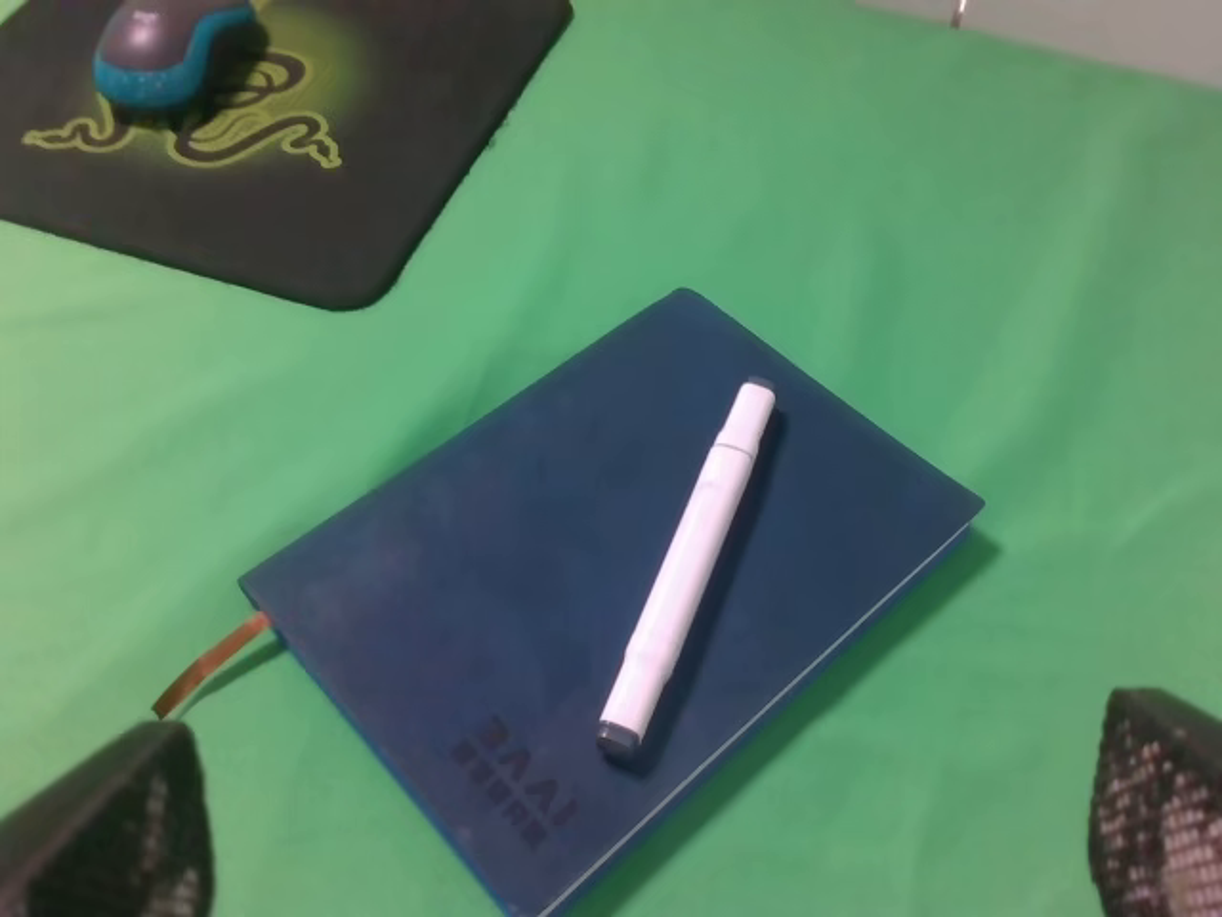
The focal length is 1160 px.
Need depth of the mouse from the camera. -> 55.7 cm
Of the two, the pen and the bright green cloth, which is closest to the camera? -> the pen
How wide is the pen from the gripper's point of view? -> 1.6 cm
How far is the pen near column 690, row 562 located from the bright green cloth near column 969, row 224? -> 24.5 cm
